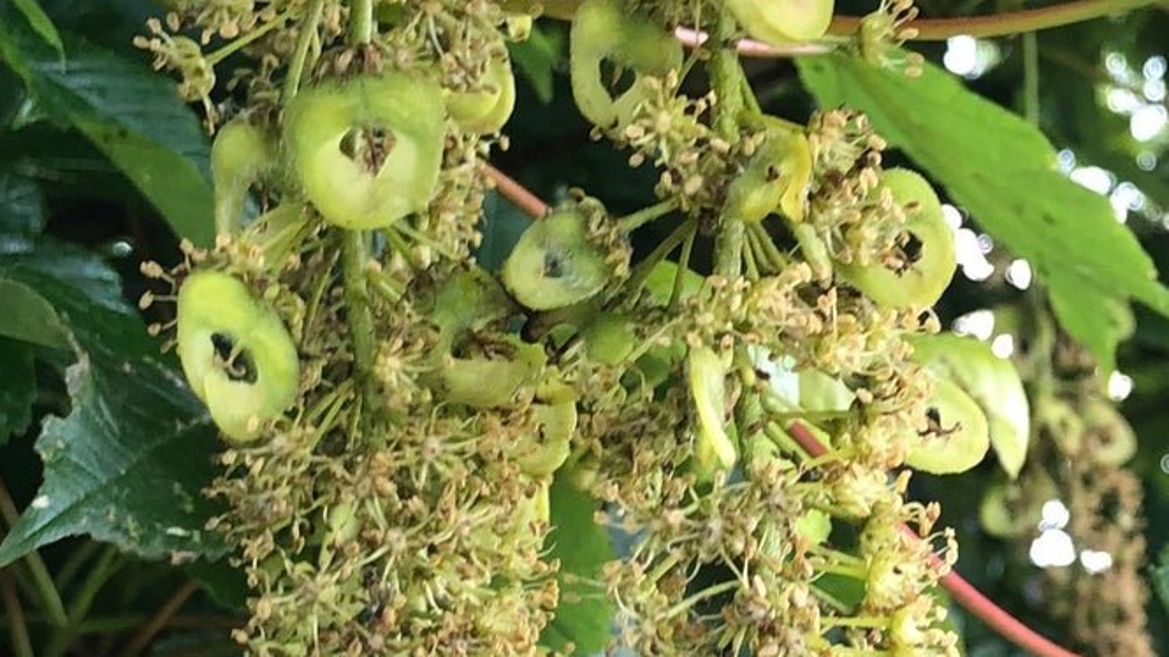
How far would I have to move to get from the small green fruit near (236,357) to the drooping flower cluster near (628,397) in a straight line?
Approximately 1.0 inches.

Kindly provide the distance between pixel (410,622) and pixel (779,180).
Approximately 1.5 inches.

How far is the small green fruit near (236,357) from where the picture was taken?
Approximately 7.4 inches.

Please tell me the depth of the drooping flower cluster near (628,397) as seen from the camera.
Approximately 7.6 inches.

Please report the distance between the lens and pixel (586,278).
Approximately 7.4 inches.

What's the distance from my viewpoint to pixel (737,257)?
Approximately 7.4 inches.

